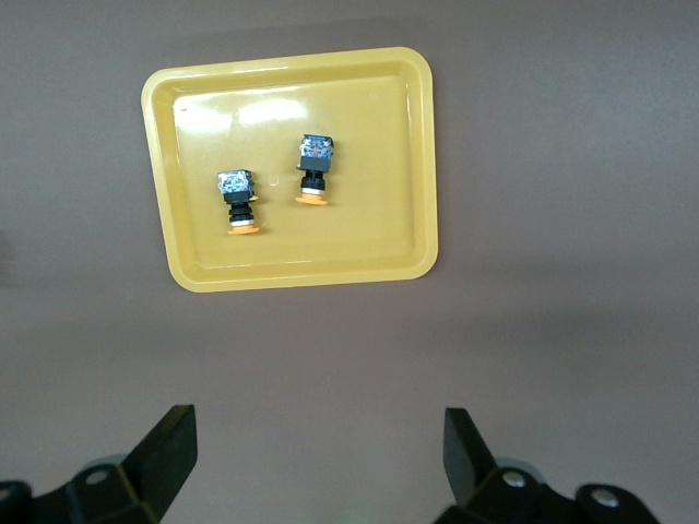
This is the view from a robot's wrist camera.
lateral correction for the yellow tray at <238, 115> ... Left
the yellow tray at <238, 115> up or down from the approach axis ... Up
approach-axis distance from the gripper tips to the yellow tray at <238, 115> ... 38 cm
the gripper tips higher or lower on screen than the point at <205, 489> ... Higher
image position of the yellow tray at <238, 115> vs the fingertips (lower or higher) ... Higher
